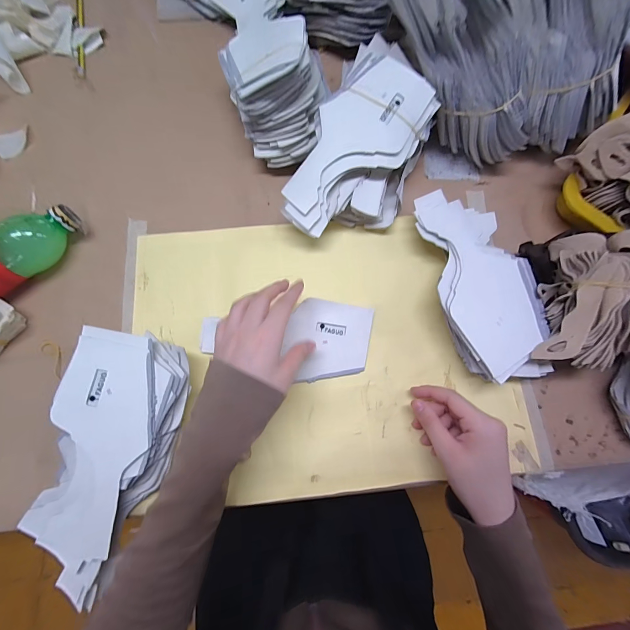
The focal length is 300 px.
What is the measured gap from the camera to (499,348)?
1.013 ft

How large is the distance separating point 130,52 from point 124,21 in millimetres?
60

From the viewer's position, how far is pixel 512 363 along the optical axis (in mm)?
307

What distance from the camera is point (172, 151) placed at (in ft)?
1.31

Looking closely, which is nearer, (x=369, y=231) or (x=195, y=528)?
(x=195, y=528)

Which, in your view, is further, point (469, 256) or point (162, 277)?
point (162, 277)

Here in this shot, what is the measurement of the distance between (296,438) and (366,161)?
1.039 ft

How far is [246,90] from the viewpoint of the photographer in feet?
1.10

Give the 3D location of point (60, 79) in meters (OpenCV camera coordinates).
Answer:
(-0.361, -0.335, 0.426)

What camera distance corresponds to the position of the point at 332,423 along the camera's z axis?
33.3cm

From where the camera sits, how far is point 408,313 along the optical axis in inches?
14.17

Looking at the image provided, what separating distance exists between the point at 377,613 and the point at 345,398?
0.26m

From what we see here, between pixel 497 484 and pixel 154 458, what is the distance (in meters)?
0.32

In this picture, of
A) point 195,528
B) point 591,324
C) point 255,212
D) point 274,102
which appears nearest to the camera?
point 195,528

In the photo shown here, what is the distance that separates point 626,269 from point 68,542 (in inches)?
22.88

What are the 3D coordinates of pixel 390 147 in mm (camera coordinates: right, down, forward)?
(84, -187, 333)

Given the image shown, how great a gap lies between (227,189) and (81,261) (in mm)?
202

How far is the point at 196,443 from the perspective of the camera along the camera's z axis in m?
0.22

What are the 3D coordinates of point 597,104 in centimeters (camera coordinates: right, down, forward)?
(32.0, -23.8, 33.8)

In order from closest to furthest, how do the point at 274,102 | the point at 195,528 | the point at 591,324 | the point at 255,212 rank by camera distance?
the point at 195,528
the point at 591,324
the point at 274,102
the point at 255,212

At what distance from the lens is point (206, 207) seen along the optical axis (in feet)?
1.30

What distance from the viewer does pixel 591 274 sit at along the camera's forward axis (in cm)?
29.1

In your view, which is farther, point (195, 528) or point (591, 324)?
point (591, 324)
